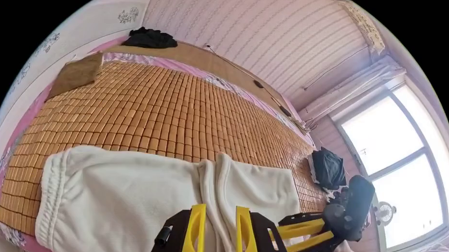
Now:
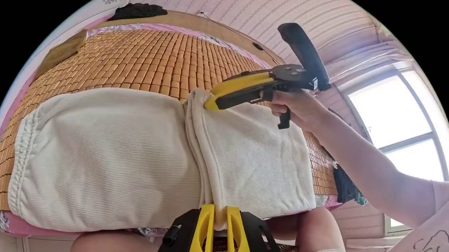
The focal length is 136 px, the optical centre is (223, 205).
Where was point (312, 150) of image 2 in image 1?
[305, 190]
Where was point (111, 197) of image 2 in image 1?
[146, 249]
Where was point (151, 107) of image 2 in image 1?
[173, 173]
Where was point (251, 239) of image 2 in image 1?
moved
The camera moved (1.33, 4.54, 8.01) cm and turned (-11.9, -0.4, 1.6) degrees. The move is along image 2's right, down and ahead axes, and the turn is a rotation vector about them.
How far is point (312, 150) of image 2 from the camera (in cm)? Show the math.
Match in image 1: (305, 190)
Lens distortion: too large to triangulate
Depth by eye ~ 60.5 cm
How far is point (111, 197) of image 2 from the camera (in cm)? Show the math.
Match in image 1: (146, 249)
Lens distortion: too large to triangulate
Depth by eye ~ 13.9 cm
